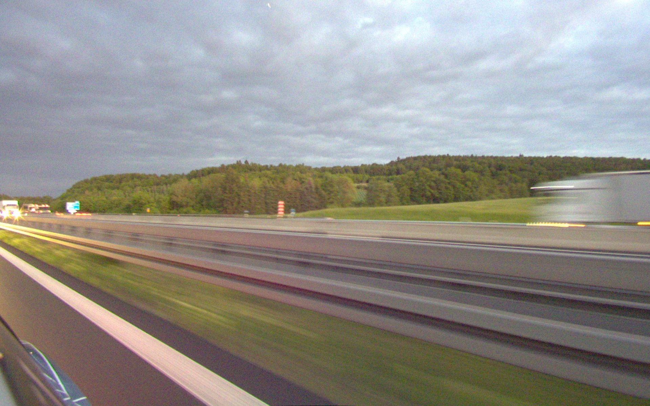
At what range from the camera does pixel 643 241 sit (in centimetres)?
1302

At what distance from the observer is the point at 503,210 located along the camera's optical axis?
5928 cm

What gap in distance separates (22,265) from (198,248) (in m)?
4.46

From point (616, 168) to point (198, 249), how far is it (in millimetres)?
23621

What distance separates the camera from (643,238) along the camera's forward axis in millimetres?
13061

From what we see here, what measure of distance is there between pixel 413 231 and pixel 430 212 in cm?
4761

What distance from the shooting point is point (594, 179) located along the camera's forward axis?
67.9ft

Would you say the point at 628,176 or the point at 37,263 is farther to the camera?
the point at 628,176

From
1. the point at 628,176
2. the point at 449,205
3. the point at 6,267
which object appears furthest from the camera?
the point at 449,205

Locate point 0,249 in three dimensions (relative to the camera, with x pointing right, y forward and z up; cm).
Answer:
(-1238, 1310, -178)

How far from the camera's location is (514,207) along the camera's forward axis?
67.2m

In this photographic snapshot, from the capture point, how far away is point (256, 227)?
28832mm

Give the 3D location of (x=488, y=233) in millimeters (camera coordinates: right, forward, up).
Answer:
(8354, 16726, -1529)

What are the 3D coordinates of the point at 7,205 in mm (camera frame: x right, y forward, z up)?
(-73693, 79587, -742)

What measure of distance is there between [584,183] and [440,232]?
1076 centimetres

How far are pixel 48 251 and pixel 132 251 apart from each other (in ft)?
13.7

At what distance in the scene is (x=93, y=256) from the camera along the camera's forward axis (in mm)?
9404

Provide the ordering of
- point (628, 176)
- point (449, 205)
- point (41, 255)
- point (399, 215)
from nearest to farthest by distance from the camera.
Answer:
1. point (41, 255)
2. point (628, 176)
3. point (399, 215)
4. point (449, 205)

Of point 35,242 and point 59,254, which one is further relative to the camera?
point 35,242

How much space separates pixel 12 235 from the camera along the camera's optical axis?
698 inches

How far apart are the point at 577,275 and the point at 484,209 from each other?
71167 mm

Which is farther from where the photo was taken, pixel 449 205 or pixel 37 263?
pixel 449 205

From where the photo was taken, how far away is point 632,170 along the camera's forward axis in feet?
64.4
